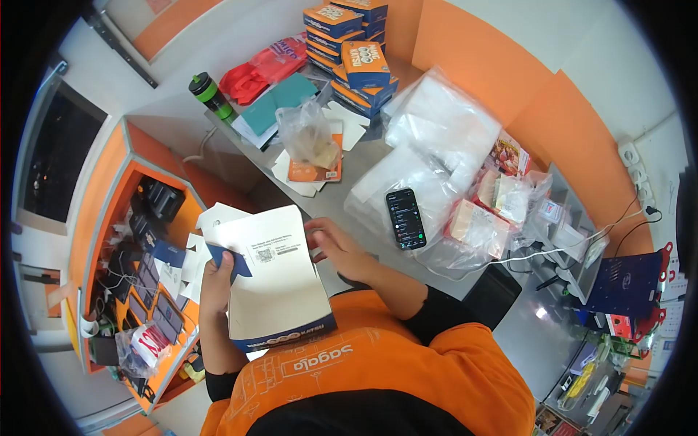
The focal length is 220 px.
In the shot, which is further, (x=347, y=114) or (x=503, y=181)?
(x=347, y=114)

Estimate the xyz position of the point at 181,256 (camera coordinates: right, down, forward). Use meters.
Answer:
(-0.540, 0.109, 0.544)

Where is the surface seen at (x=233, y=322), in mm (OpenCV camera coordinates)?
(-210, 177, 322)

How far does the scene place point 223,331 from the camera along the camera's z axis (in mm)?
311

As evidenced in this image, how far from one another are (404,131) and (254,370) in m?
0.694

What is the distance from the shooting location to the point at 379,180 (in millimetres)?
625

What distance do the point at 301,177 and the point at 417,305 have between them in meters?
0.471

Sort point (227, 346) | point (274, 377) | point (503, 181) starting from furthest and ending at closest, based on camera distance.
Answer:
point (503, 181) → point (227, 346) → point (274, 377)

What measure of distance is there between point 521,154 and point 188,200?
124.9 centimetres

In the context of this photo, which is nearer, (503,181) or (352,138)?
(503,181)

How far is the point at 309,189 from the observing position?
0.635 meters

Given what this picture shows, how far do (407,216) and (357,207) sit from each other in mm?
143

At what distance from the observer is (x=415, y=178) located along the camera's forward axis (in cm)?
61.4

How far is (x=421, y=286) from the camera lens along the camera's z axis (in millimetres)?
373

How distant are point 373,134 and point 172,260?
793 millimetres

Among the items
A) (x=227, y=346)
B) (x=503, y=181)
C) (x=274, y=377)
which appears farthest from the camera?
(x=503, y=181)

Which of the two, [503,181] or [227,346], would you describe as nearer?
[227,346]

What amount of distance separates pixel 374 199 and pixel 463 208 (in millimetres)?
249

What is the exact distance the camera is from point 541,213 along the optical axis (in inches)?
21.32

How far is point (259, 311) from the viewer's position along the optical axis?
1.265 feet

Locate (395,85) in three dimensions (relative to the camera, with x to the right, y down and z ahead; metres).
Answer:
(0.127, -0.410, 0.573)

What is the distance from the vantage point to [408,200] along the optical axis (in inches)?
23.91

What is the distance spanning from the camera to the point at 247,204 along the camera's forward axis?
1.533 meters
